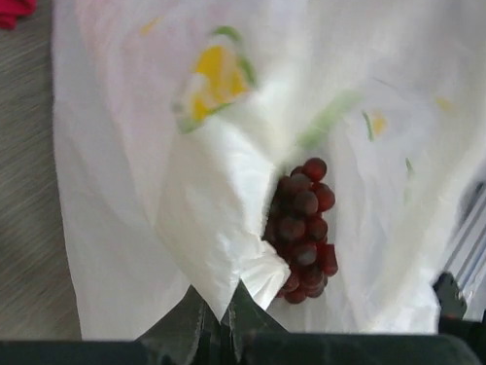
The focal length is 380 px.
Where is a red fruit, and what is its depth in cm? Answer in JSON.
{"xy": [305, 200], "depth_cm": 29.1}
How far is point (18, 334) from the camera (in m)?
0.252
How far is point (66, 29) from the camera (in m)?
0.280
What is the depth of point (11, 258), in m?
0.253
